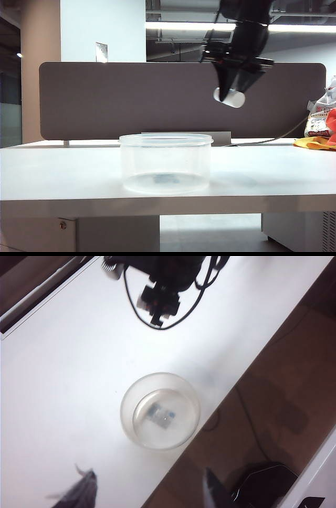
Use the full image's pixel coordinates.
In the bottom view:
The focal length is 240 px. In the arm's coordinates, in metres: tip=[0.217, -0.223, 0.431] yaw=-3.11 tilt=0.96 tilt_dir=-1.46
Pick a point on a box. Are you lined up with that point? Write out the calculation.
Box: at (160, 410)
Where the gripper would land if lowered straight down: (192, 497)
Offset right in the image ≈ -0.057 m
Offset up in the image ≈ 0.167 m
Image right, in the arm's axes = (cos(yaw), sin(yaw)) = (cos(-3.11), sin(-3.11)) = (-1.000, -0.032)
Image up, in the arm's axes = (-sin(yaw), cos(yaw)) = (0.032, -1.000)
Move = offset right * image right + offset up * image up = -0.057 * (-1.000, -0.032) + 0.167 * (0.032, -1.000) = (0.062, -0.165) m
New position = tip + move = (0.217, -0.223) + (0.062, -0.165) = (0.279, -0.388) m
Length of the move = sqrt(0.062^2 + (-0.165)^2) = 0.176 m
Lined up (within 0.02 m)? 0.176 >= 0.02, so no
